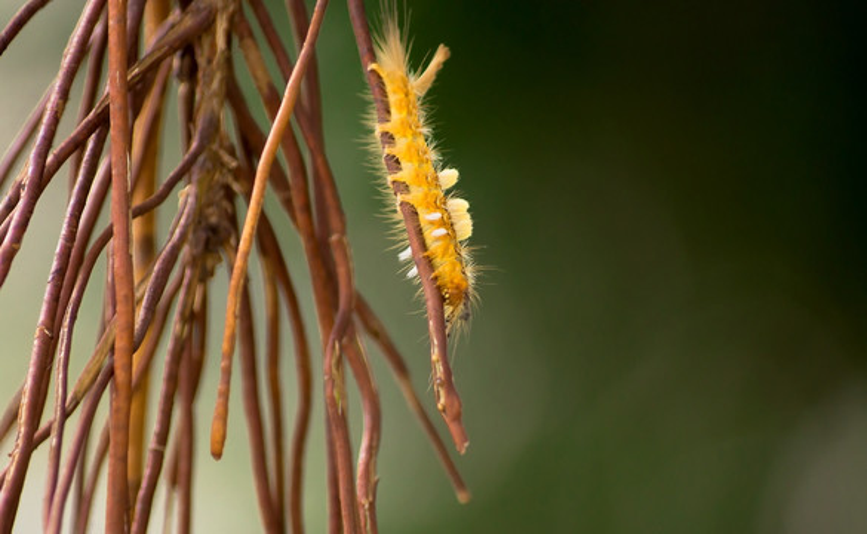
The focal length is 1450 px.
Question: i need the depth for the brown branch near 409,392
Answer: Around 14.8 centimetres

